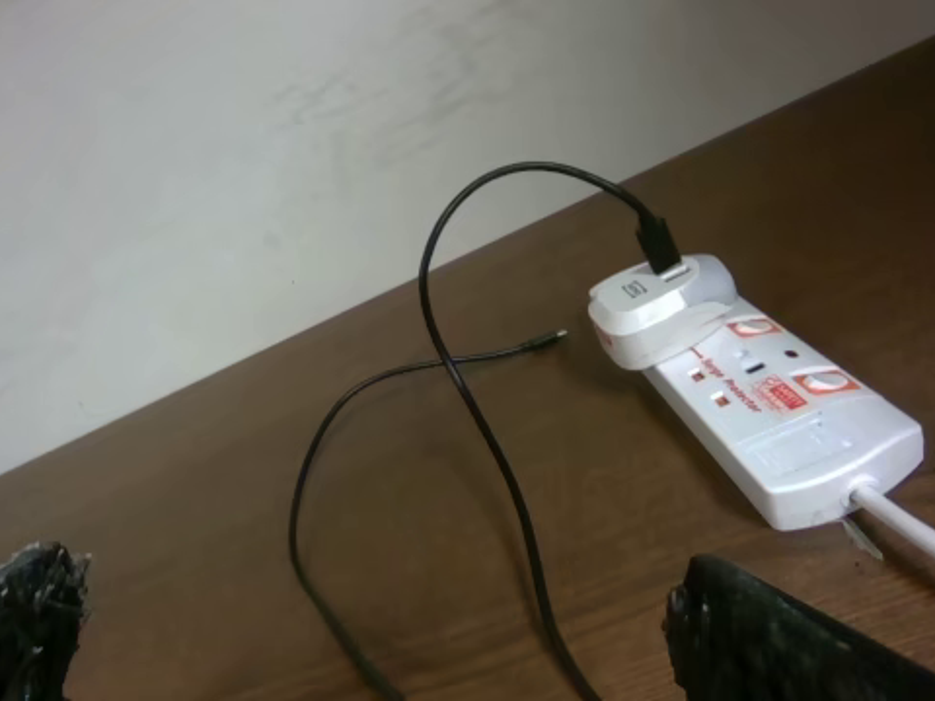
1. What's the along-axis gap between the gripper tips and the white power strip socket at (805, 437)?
About 14.7cm
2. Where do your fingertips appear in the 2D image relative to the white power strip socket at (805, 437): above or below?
Below
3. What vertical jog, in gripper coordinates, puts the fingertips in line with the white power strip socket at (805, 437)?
Down: 6.8cm
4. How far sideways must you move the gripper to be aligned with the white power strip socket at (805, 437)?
Right: 17.1cm
